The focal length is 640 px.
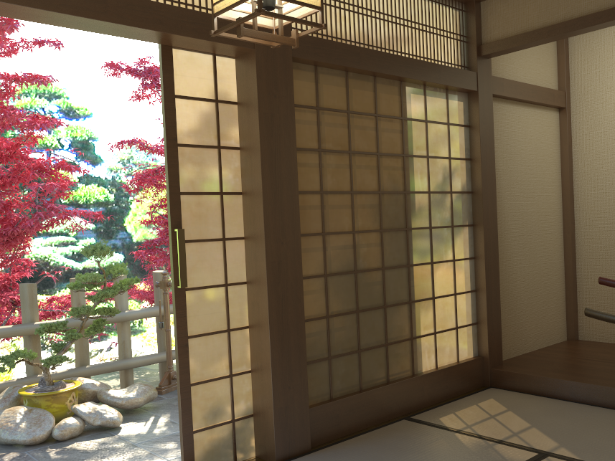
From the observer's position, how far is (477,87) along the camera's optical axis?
474 centimetres

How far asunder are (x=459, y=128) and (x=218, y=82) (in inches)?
80.2

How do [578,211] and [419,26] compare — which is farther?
[578,211]

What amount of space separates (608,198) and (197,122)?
3789 millimetres

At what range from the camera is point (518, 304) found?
5.17 metres

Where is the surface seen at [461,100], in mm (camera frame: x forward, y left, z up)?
(4753, -1154, 976)

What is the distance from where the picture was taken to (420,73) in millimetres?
4309

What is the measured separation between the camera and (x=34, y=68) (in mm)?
8873

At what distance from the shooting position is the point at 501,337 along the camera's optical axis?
4863 millimetres

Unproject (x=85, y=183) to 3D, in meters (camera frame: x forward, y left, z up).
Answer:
(9.19, 3.17, 0.67)

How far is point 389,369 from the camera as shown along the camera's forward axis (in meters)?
4.16

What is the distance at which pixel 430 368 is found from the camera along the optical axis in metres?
4.44

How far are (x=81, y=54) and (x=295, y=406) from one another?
737 cm

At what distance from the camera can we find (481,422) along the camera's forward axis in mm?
3898

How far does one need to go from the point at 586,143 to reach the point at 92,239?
6704 millimetres

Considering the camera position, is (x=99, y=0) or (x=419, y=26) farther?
(x=419, y=26)

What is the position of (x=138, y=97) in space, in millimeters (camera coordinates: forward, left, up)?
(7708, 2021, 1584)

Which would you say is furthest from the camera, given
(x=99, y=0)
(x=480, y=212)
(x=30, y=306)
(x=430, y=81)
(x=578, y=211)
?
(x=578, y=211)

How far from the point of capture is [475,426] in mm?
3836

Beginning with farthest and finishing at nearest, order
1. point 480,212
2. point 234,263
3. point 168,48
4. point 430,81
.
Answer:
point 480,212
point 430,81
point 234,263
point 168,48

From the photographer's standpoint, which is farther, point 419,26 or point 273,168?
point 419,26

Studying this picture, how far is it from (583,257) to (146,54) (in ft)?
22.7

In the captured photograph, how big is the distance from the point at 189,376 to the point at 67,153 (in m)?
6.65
